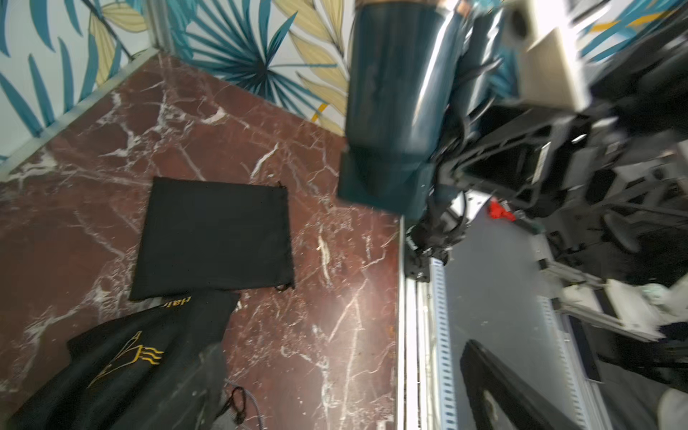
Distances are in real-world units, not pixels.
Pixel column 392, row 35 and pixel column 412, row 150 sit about 5.9 centimeters from each other.
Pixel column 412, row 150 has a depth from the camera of 15.2 centimeters.
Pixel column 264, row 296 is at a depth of 43.7 centimeters.
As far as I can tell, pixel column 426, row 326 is 53.0 centimeters from the camera.
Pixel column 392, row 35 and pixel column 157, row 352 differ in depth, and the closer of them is pixel column 392, row 35.
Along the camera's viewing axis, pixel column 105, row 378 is 22.7 centimeters out.
